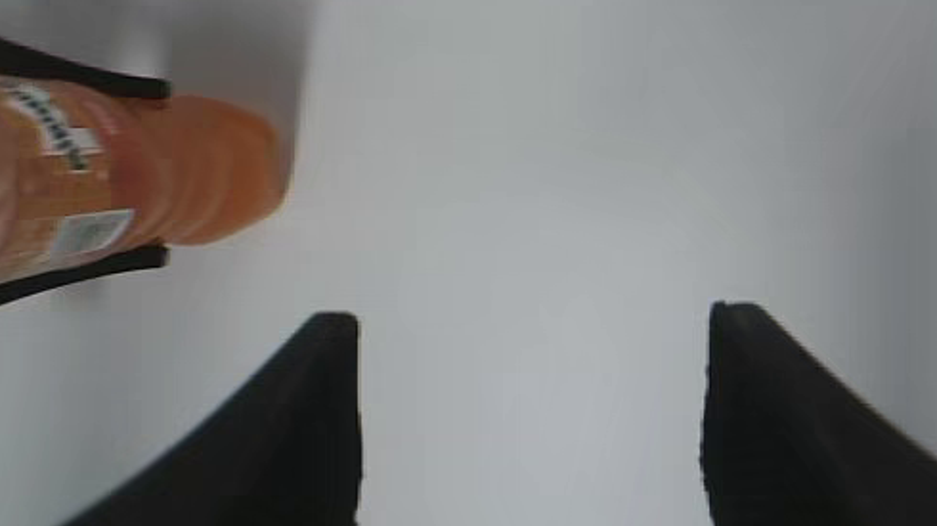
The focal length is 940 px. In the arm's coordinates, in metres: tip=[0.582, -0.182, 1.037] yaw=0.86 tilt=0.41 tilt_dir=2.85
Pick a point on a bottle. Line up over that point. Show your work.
Bottle: pixel (52, 176)
Where the gripper would land: (636, 213)
Gap right in the image ≈ -0.147 m
Gap up in the image ≈ 0.021 m
Image right, in the arm's axes = (cos(yaw), sin(yaw)) = (cos(0.86), sin(0.86)) = (0.652, 0.758)
Image up, in the arm's axes = (-sin(yaw), cos(yaw)) = (-0.758, 0.652)
Move = gap right × image right + gap up × image up = -0.147 × (0.652, 0.758) + 0.021 × (-0.758, 0.652) = (-0.112, -0.098) m
Target = tip + move = (0.582, -0.182) + (-0.112, -0.098) = (0.470, -0.280) m
Distance to move = √((-0.112)² + (-0.098)²) = 0.149 m
Lined up before the move (within 0.02 m)? 0.149 ≥ 0.02, so no
